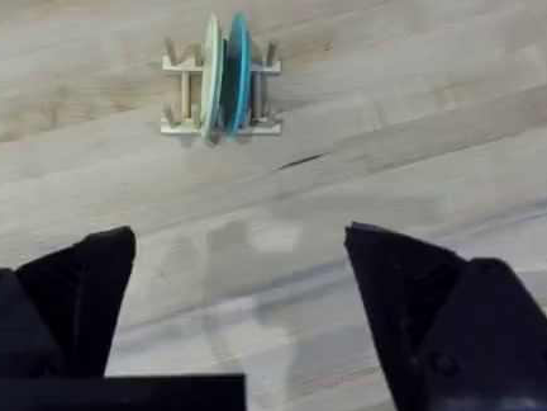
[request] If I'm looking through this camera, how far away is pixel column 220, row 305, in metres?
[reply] 0.478 m from the camera.
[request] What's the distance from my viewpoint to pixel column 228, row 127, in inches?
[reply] I'd say 17.1 in.
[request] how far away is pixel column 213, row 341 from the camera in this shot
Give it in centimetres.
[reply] Looks like 47.3 cm.
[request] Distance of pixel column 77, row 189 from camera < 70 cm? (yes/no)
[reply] yes
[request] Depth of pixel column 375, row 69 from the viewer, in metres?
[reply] 0.523 m, roughly.
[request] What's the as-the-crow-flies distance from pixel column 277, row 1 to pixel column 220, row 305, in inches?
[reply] The distance is about 13.4 in.
